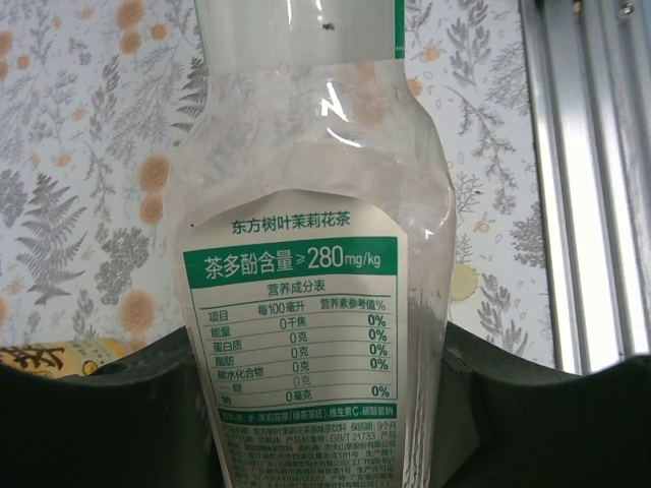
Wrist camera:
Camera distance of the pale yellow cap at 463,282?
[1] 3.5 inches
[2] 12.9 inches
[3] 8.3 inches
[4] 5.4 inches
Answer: [2] 12.9 inches
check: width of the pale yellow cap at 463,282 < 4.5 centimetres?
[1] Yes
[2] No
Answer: [1] Yes
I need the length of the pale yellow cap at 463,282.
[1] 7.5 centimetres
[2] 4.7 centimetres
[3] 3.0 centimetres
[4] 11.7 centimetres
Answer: [3] 3.0 centimetres
